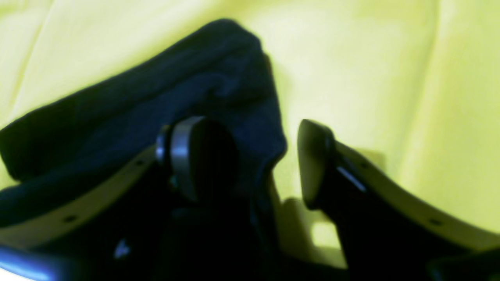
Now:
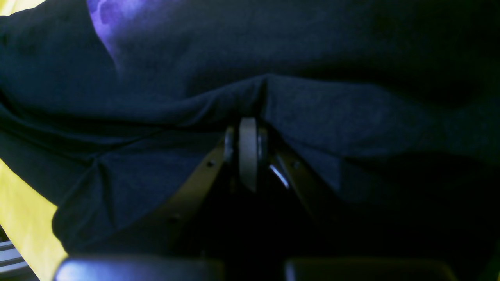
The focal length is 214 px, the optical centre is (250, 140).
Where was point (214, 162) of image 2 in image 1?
on the gripper
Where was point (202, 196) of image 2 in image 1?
on the gripper
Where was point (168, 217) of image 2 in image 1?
on the gripper
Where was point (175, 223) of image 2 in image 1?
on the gripper
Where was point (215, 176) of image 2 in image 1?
on the gripper
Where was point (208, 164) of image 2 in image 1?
on the gripper
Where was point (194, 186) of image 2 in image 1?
on the gripper
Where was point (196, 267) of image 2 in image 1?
on the gripper
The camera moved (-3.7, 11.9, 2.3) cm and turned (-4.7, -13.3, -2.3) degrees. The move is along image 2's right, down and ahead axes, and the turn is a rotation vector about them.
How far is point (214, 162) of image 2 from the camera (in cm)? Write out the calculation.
Same point in image 1: it moves with the camera, so can't triangulate
Estimated depth ≈ 8.5 cm
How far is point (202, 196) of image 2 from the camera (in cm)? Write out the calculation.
Same point in image 1: it moves with the camera, so can't triangulate
Estimated depth ≈ 6.5 cm
